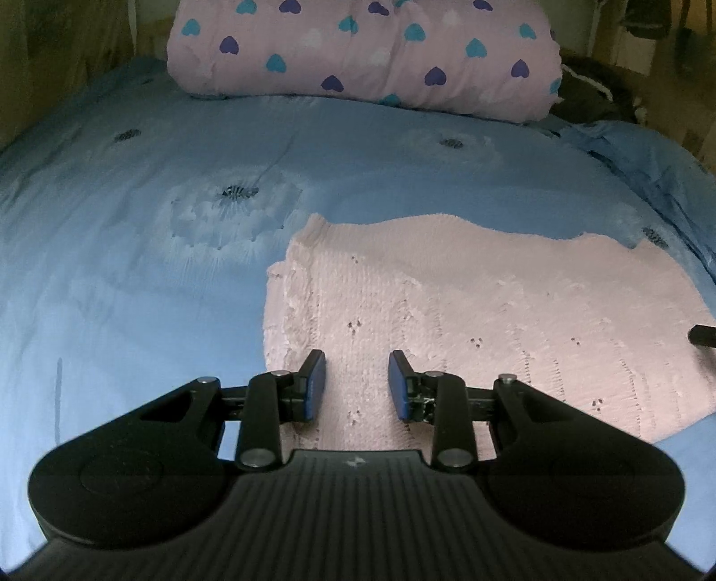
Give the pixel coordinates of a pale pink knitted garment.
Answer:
(469, 304)

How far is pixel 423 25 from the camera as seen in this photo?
487 millimetres

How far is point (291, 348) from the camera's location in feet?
0.549

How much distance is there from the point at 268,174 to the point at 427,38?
0.424 m

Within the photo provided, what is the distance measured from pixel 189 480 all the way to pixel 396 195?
337 millimetres

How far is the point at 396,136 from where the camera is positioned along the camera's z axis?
498mm

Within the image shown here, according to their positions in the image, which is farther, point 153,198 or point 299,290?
point 153,198

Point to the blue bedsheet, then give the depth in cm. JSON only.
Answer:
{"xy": [134, 268], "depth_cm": 24.7}

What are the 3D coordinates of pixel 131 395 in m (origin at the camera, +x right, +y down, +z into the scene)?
(-0.145, 0.074, 0.170)

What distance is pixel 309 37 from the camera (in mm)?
501

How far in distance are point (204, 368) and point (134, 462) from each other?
0.154m

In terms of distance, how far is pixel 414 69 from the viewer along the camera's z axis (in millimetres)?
535

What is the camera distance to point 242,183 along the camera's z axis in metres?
0.352

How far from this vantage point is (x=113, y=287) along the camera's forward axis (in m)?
0.231

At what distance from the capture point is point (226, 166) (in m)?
0.383

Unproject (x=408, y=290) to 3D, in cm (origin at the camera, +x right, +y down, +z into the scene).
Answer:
(3.1, 0.6, 20.2)

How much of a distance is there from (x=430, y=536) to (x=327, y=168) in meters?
0.392

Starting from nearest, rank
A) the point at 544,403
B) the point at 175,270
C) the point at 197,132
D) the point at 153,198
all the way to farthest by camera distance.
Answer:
the point at 544,403, the point at 175,270, the point at 153,198, the point at 197,132
